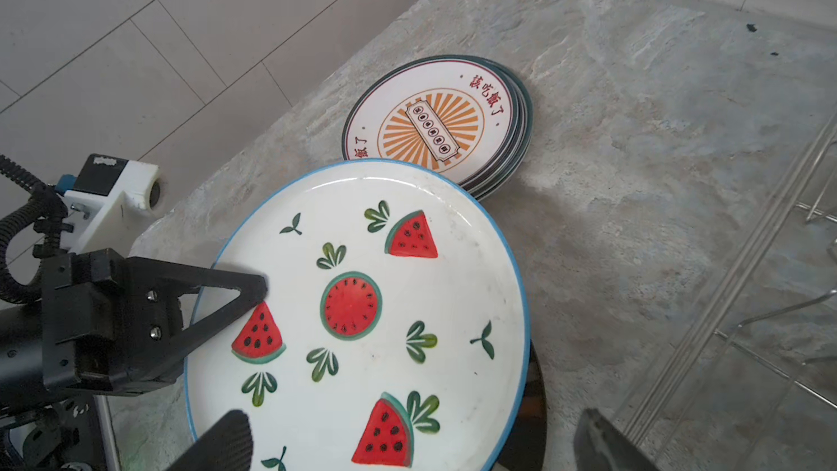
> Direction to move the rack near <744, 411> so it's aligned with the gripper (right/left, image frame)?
left
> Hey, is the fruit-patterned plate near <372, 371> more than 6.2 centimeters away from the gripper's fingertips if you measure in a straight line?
yes
